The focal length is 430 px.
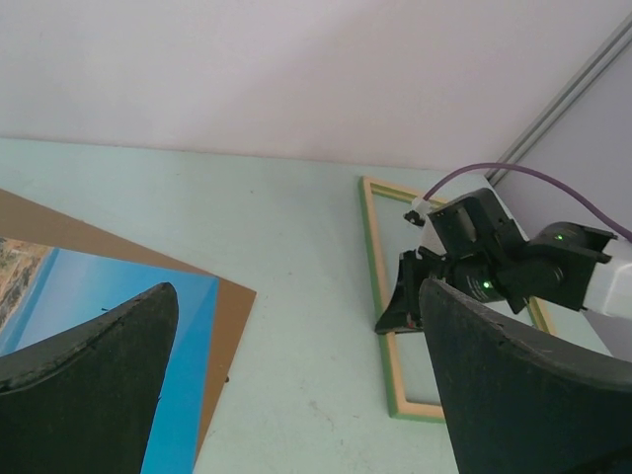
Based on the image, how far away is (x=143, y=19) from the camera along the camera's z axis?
510mm

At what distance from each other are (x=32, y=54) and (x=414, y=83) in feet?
1.870

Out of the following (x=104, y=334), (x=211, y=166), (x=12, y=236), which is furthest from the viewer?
(x=211, y=166)

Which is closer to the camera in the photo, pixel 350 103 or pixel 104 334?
pixel 104 334

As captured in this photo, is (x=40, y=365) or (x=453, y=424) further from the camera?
(x=453, y=424)

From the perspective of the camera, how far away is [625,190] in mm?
809

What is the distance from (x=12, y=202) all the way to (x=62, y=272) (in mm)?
122

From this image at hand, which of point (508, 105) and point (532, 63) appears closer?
point (532, 63)

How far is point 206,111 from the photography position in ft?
2.124

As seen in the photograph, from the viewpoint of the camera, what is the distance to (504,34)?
2.342 ft

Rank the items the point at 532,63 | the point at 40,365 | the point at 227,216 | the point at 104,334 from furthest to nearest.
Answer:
1. the point at 532,63
2. the point at 227,216
3. the point at 104,334
4. the point at 40,365

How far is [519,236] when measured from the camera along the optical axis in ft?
1.506

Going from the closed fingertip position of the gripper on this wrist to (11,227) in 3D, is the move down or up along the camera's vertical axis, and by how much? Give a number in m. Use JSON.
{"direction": "up", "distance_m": 0.030}

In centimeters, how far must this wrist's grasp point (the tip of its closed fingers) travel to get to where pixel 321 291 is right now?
47.3

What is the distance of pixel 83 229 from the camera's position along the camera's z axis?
1.737 feet

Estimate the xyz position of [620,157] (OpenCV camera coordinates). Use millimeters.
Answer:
(574, -150, 817)

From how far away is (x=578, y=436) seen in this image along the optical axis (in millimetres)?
66

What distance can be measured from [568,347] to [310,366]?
18.75 inches

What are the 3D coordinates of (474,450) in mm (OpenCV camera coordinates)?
(38, 52, 104)

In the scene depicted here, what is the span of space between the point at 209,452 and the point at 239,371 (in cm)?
9.3

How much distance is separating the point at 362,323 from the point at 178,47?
0.454m

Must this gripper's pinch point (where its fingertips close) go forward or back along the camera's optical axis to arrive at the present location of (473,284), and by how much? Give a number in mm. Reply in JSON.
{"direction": "forward", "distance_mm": 312}

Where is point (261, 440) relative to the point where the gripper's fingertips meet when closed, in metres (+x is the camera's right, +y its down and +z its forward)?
(-0.053, 0.205, 0.310)

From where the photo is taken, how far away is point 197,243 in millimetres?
587

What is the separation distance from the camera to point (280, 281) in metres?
0.602

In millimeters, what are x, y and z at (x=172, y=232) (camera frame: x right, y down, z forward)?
(-201, -6, 583)
